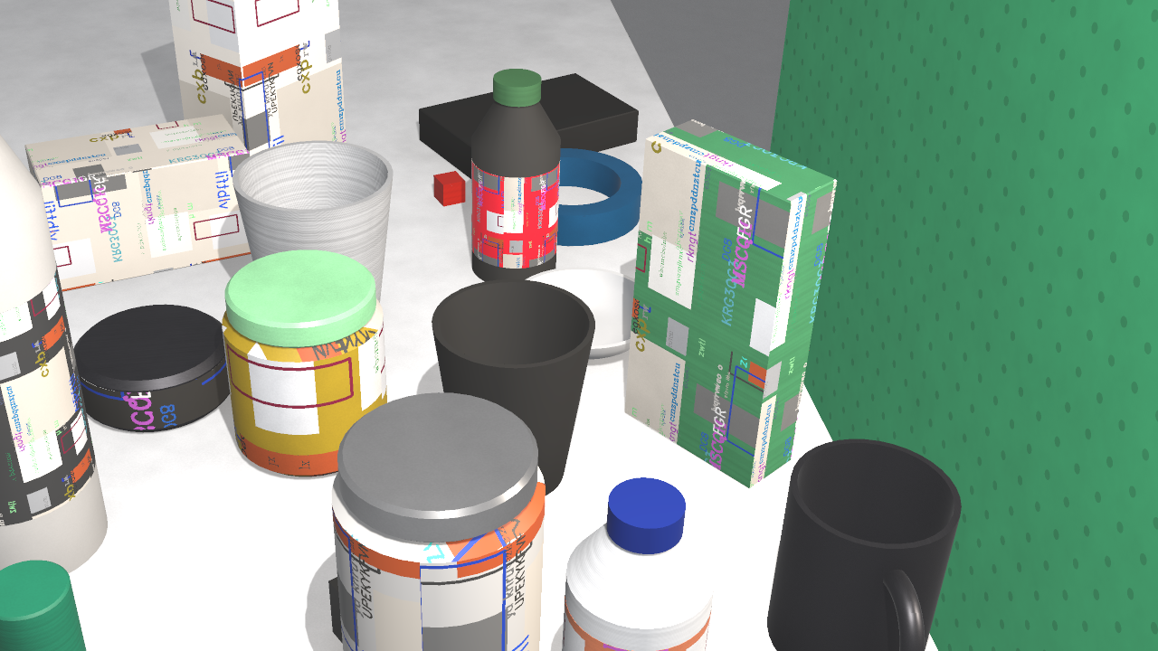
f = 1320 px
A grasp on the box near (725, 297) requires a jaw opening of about 9.9 cm.
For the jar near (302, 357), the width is 8.0 cm.
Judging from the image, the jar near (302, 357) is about 11.9 cm long.
